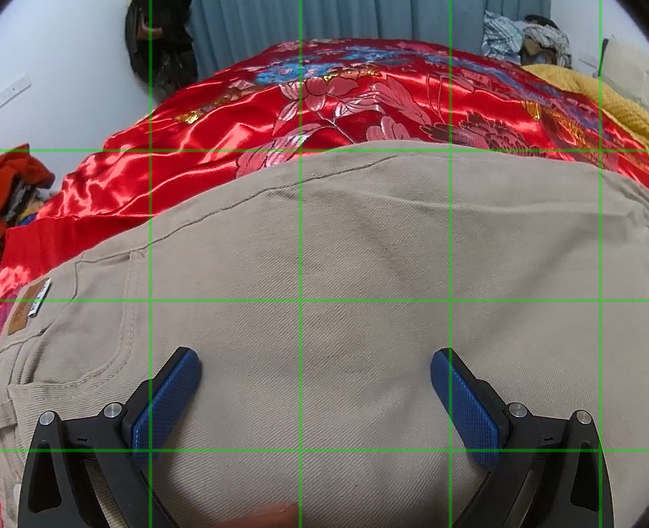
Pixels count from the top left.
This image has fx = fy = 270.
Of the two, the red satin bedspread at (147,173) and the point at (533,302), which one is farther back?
The red satin bedspread at (147,173)
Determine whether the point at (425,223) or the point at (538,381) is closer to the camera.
The point at (538,381)
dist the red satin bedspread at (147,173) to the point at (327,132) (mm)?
146mm
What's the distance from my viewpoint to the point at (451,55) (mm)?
662mm
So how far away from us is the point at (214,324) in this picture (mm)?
97mm
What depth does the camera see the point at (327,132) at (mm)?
167mm
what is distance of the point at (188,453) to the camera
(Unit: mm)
66mm
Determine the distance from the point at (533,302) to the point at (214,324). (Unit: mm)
131mm
